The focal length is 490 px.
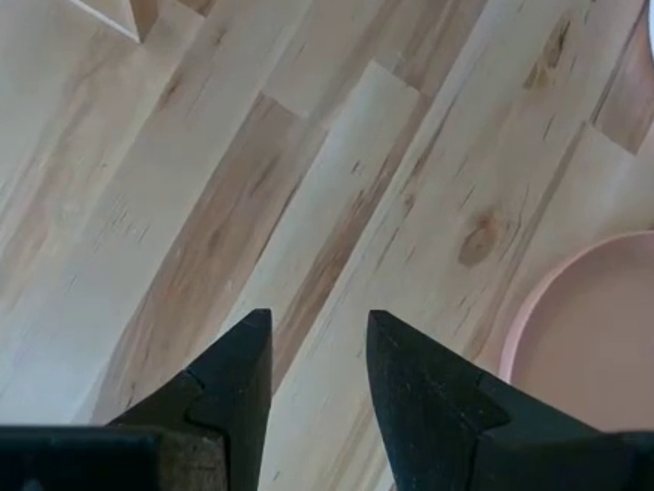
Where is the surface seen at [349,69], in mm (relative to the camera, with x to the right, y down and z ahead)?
(12, -99, 275)

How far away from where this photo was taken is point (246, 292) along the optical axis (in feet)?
0.855

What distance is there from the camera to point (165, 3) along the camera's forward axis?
248 mm

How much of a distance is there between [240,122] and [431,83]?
0.374 ft

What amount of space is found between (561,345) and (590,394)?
0.125ft

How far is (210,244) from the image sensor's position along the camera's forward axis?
255mm

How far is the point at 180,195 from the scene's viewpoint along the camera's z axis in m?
0.251

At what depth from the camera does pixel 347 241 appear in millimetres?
275

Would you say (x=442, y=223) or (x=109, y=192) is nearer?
(x=109, y=192)

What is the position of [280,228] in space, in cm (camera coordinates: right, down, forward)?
(-2.6, -0.9, 26.5)

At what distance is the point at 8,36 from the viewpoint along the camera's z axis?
0.228 m

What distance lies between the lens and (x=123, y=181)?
0.244 m

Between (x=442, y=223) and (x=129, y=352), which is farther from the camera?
(x=442, y=223)

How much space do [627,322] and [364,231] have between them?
0.182 meters

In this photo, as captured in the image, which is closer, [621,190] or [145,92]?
[145,92]

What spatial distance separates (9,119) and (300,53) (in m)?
0.155

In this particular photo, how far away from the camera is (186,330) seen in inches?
9.95

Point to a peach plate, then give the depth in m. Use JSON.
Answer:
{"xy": [645, 334], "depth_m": 0.324}
